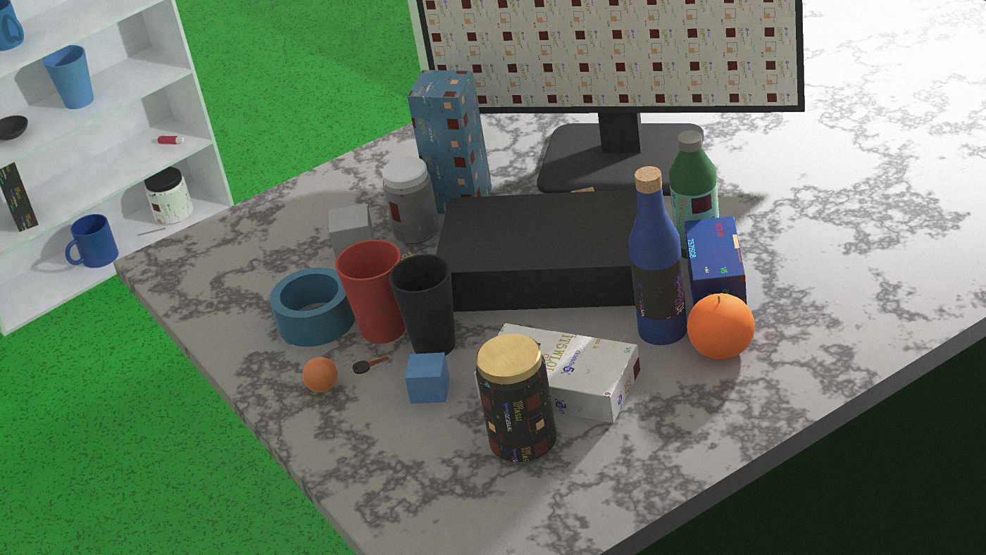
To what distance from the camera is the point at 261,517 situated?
108.95 inches

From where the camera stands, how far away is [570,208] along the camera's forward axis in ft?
6.79

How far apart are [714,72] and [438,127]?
375 mm

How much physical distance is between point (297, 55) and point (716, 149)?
2025 mm

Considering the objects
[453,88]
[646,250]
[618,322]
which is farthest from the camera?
[453,88]

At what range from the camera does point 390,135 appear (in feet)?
7.86

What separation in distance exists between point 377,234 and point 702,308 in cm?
52.9

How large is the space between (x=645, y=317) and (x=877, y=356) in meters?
0.28

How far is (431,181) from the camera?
2.18 meters

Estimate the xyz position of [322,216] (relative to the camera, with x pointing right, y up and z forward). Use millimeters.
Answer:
(-240, 86, 2251)

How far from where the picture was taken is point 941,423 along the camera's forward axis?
62.17 inches

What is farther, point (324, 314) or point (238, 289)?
point (238, 289)

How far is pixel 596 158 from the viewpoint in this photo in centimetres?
225.4

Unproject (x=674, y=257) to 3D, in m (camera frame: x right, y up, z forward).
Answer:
(0.211, 0.023, 1.861)

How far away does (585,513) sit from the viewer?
68.11 inches

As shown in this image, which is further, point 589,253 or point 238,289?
point 238,289

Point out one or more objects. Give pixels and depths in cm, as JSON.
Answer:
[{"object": "ball", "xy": [320, 375], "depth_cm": 192.2}]

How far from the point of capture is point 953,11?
8.055 ft
